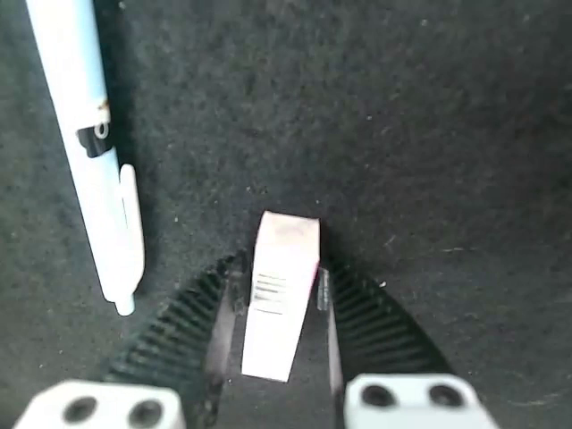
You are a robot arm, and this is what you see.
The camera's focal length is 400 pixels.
How distant is the pen at <90, 144> from the small white eraser at <278, 305> (centimetres)? Roughly is fine.
7 centimetres
Which one is less deep in the scene, the pen at <90, 144> or the small white eraser at <278, 305>?
the pen
